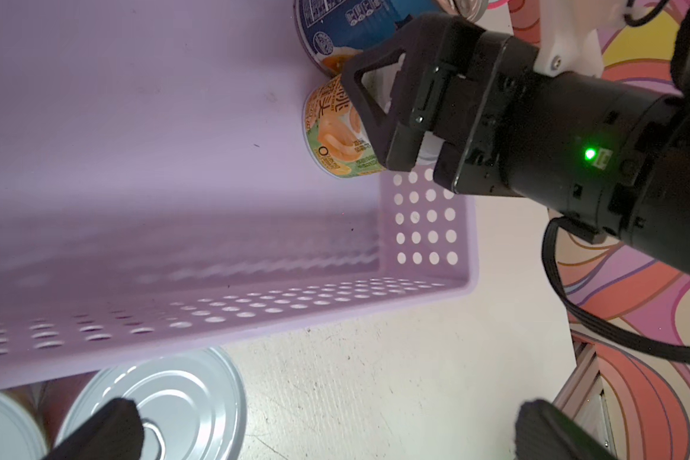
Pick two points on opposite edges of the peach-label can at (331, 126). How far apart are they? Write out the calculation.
Physical size ≈ 6.5 cm
Endpoints: (314, 90), (355, 176)
Size in the image = √((355 - 314)² + (176 - 90)²) = 95 px
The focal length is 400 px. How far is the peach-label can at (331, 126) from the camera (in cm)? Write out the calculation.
Distance from the camera = focal length × physical size / size in the image = 400 × 6.5 / 95 = 27.4 cm
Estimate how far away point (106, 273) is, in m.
0.201
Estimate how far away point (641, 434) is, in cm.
58.6
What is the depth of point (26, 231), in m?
0.182
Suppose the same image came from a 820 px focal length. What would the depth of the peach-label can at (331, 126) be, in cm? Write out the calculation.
Distance from the camera = focal length × physical size / size in the image = 820 × 6.5 / 95 = 56.1 cm
